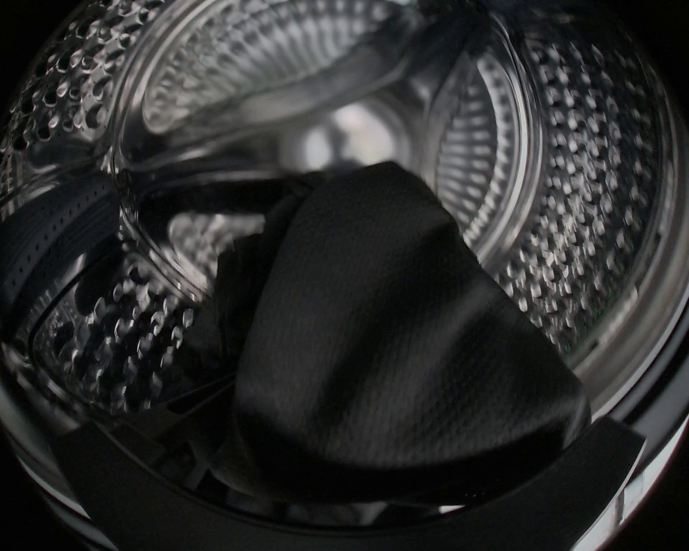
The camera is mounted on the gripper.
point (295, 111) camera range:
4.0 in.
